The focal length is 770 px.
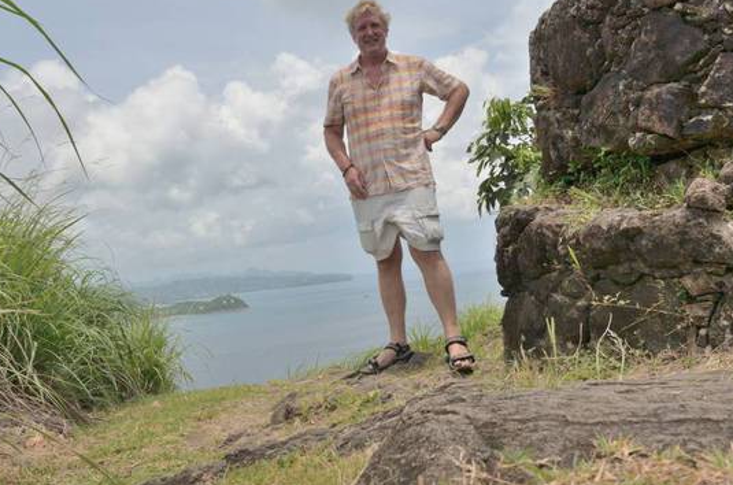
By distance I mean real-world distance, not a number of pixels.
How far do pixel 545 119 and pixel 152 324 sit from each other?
3.88m

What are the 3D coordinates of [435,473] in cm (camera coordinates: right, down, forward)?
(13, 42, 143)

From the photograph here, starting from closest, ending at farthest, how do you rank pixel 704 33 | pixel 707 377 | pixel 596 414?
pixel 596 414
pixel 707 377
pixel 704 33

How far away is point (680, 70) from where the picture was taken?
402 centimetres

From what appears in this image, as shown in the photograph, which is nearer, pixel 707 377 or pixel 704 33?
pixel 707 377

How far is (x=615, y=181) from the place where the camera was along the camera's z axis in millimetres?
4366

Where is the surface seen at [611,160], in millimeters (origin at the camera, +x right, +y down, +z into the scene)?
(1426, -474, 4436)

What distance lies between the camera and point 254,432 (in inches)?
158

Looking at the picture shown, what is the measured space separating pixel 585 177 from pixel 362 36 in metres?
1.64

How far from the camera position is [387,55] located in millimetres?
4896

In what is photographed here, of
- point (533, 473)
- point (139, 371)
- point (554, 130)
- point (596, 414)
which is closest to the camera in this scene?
point (533, 473)

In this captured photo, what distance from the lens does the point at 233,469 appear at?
287cm

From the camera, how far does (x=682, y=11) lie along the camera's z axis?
13.1ft

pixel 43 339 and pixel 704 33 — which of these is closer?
pixel 704 33

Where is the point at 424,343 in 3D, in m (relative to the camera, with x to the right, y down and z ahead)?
(0.47, 0.82, 6.32)

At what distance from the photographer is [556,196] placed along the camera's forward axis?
4.75 meters

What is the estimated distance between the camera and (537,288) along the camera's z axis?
171 inches

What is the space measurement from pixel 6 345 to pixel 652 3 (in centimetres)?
434

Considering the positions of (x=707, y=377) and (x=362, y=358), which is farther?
(x=362, y=358)

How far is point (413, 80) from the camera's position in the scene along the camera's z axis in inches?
189

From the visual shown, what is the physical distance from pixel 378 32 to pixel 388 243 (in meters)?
1.34

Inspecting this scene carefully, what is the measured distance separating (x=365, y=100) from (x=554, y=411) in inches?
137

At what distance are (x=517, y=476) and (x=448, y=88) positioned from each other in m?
3.72
